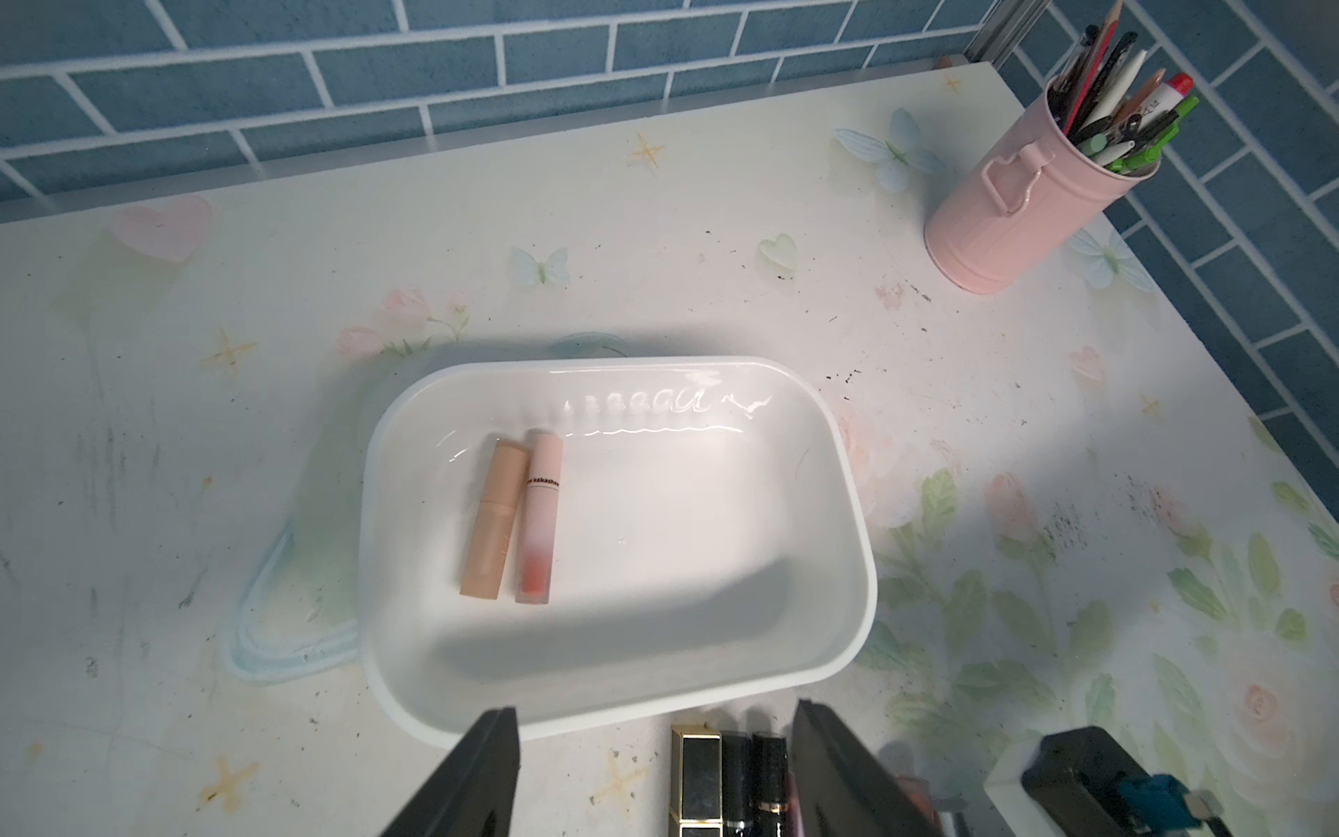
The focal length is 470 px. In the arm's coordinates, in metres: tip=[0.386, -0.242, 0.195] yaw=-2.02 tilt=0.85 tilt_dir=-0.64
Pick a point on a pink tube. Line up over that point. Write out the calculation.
Pink tube: at (538, 517)
Going straight down, the gripper lands at: (585, 666)
Gap right in the picture ≈ -0.031 m
Gap up in the picture ≈ 0.074 m
Picture right, in the arm's axes = (cos(yaw), sin(yaw)) = (cos(-2.02), sin(-2.02)) = (-0.434, -0.901)
Picture up, in the arm's axes = (-sin(yaw), cos(yaw)) = (0.901, -0.434)
Move = gap right × picture right + gap up × picture up = -0.031 × (-0.434, -0.901) + 0.074 × (0.901, -0.434) = (0.080, -0.004) m
New position = tip + move = (0.386, -0.242) + (0.080, -0.004) = (0.466, -0.246) m
Distance to move = √(0.080² + (-0.004)²) = 0.080 m
Already lined up (within 0.02 m)? 0.080 ≥ 0.02, so no
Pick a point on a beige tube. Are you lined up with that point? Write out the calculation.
Beige tube: at (494, 517)
Going straight down, the gripper lands at: (585, 666)
Gap right in the picture ≈ -0.055 m
Gap up in the picture ≈ 0.072 m
Picture right, in the arm's axes = (cos(yaw), sin(yaw)) = (cos(-2.02), sin(-2.02)) = (-0.434, -0.901)
Picture up, in the arm's axes = (-sin(yaw), cos(yaw)) = (0.901, -0.434)
Move = gap right × picture right + gap up × picture up = -0.055 × (-0.434, -0.901) + 0.072 × (0.901, -0.434) = (0.089, 0.018) m
New position = tip + move = (0.386, -0.242) + (0.089, 0.018) = (0.475, -0.224) m
Distance to move = √(0.089² + 0.018²) = 0.091 m
Lined up (within 0.02 m)? 0.091 ≥ 0.02, so no
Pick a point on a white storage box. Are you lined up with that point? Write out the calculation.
White storage box: at (859, 564)
Going straight down, the gripper lands at: (585, 666)
Gap right in the picture ≈ 0.140 m
Gap up in the picture ≈ 0.048 m
Picture right, in the arm's axes = (cos(yaw), sin(yaw)) = (cos(-2.02), sin(-2.02)) = (-0.434, -0.901)
Picture up, in the arm's axes = (-sin(yaw), cos(yaw)) = (0.901, -0.434)
Move = gap right × picture right + gap up × picture up = 0.140 × (-0.434, -0.901) + 0.048 × (0.901, -0.434) = (-0.018, -0.147) m
New position = tip + move = (0.386, -0.242) + (-0.018, -0.147) = (0.368, -0.389) m
Distance to move = √((-0.018)² + (-0.147)²) = 0.148 m
Lined up (within 0.02 m)? 0.148 ≥ 0.02, so no
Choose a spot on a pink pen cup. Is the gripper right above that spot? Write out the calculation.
Pink pen cup: at (1030, 210)
Going straight down, the gripper lands at: (585, 666)
Gap right in the picture ≈ 0.308 m
Gap up in the picture ≈ 0.289 m
Picture right, in the arm's axes = (cos(yaw), sin(yaw)) = (cos(-2.02), sin(-2.02)) = (-0.434, -0.901)
Picture up, in the arm's axes = (-sin(yaw), cos(yaw)) = (0.901, -0.434)
Move = gap right × picture right + gap up × picture up = 0.308 × (-0.434, -0.901) + 0.289 × (0.901, -0.434) = (0.127, -0.403) m
New position = tip + move = (0.386, -0.242) + (0.127, -0.403) = (0.513, -0.645) m
Distance to move = √(0.127² + (-0.403)²) = 0.423 m
Lined up (within 0.02 m)? 0.423 ≥ 0.02, so no
